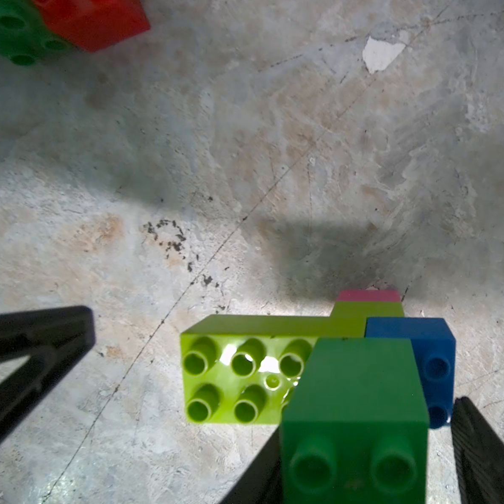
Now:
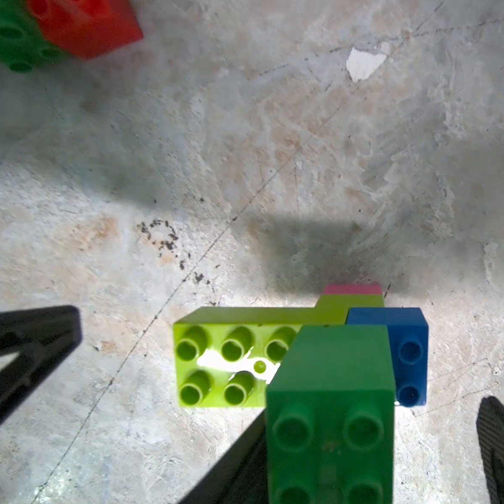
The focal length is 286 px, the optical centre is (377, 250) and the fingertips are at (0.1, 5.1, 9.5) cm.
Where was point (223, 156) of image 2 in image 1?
[233, 153]
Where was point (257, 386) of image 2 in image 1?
[269, 403]
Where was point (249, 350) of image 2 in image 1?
[260, 364]
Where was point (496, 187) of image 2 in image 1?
out of view
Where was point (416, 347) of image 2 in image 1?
[443, 364]
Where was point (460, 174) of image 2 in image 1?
[483, 171]
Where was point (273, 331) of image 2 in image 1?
[287, 344]
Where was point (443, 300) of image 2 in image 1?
[464, 304]
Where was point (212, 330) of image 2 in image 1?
[221, 341]
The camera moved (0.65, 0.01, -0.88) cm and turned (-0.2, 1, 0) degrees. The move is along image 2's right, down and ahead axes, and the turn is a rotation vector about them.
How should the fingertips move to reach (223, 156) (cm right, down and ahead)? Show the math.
Same point in image 1: (233, 153)
Lens distortion: small
With the camera's turn undone = (233, 153) rotated by (0.2, -1, 0) degrees = (227, 151)
Parallax in y = 151 - 156 = -5 px, too small to triangulate
Depth by eye ≈ 15.0 cm
Right of the camera ≈ -8.1 cm
Down from the camera ≈ -4.6 cm
Offset = (right, down, depth) - fingertips = (-8.1, -4.6, 15.0) - (0.1, 5.1, 9.5) = (-8.2, -9.7, 5.5) cm
If I closed now, would that point be between the fingertips? no
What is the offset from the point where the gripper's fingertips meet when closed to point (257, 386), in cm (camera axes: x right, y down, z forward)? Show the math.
Same point in image 1: (269, 403)
Lens distortion: small, but non-square pixels can throw off triangulation
Depth by eye ≈ 11.2 cm
Right of the camera ≈ -4.7 cm
Down from the camera ≈ 5.0 cm
Offset = (right, down, depth) - fingertips = (-4.7, 5.0, 11.2) - (0.1, 5.1, 9.5) = (-4.8, -0.1, 1.7) cm
If I closed now, would that point be between the fingertips? no
